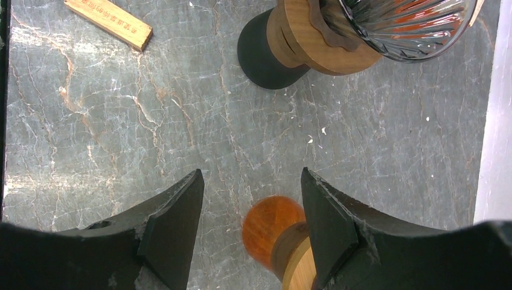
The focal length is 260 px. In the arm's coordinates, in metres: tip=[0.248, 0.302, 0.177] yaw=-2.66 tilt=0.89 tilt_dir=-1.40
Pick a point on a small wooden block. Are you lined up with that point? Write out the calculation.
Small wooden block: at (98, 11)
Where the gripper would land if lowered straight down: (202, 152)
Error right in the image ≈ -0.101 m
Error up in the image ≈ 0.141 m
Image right, in the arm's axes = (cos(yaw), sin(yaw)) = (cos(-2.66), sin(-2.66)) = (-0.886, -0.463)
Image up, in the arm's axes = (-sin(yaw), cos(yaw)) = (0.463, -0.886)
Move = error right × image right + error up × image up = -0.101 × (-0.886, -0.463) + 0.141 × (0.463, -0.886) = (0.155, -0.078) m
Target = tip + move = (0.248, 0.302) + (0.155, -0.078) = (0.403, 0.224) m
Length of the move = √(0.155² + (-0.078)²) = 0.174 m
Lined up (within 0.02 m)? 0.174 ≥ 0.02, so no
